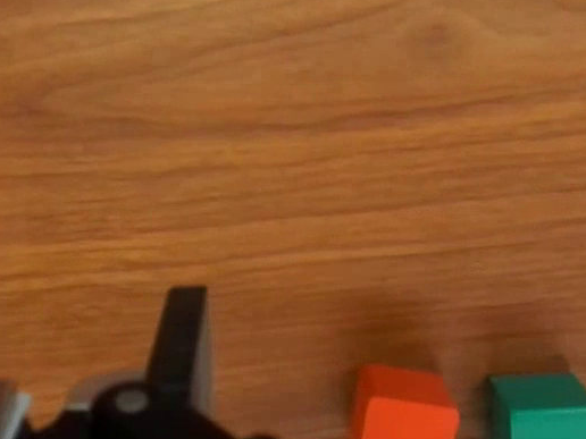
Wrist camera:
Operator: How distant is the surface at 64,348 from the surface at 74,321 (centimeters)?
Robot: 1.1 centimeters.
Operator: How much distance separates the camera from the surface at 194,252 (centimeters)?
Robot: 28.8 centimeters.
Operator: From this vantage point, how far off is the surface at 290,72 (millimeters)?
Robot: 276 millimeters.
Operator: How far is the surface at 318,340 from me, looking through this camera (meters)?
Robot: 0.293 meters.
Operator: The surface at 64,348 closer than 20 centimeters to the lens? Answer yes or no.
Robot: No.
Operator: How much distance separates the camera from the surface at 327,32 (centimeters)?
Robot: 27.4 centimeters.
